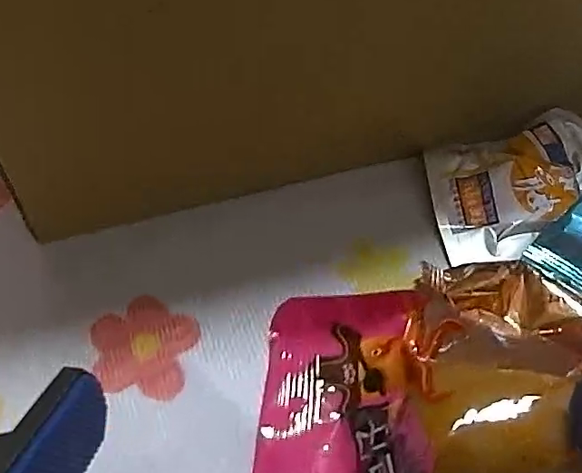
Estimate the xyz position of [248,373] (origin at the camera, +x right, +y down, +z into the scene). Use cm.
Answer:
(-1.2, 3.8, 15.0)

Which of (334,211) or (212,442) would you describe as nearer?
(212,442)

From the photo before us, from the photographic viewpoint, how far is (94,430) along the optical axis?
109 mm

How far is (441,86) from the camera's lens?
179mm

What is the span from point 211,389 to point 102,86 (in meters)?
0.087

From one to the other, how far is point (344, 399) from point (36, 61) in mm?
119

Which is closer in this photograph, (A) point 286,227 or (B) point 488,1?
(B) point 488,1

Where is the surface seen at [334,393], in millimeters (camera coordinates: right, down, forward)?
(11, 41, 142)

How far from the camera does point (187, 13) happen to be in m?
0.133

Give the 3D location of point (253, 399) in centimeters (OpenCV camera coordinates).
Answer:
(-1.0, 4.3, 14.5)

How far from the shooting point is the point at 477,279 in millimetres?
143

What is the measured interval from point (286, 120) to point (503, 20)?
7.9 centimetres

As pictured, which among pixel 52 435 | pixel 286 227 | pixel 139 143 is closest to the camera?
pixel 52 435

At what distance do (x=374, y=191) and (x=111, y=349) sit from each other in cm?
10.3

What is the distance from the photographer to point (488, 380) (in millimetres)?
119

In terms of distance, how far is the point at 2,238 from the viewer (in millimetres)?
184

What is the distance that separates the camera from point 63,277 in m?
0.172

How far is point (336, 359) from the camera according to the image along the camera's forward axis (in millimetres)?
149

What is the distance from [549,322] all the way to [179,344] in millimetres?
102

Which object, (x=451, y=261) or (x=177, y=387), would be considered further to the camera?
(x=451, y=261)

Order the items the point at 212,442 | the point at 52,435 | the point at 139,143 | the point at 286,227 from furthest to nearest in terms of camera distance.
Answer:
the point at 286,227, the point at 139,143, the point at 212,442, the point at 52,435

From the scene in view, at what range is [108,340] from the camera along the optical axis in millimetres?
157

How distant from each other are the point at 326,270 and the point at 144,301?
0.187 ft
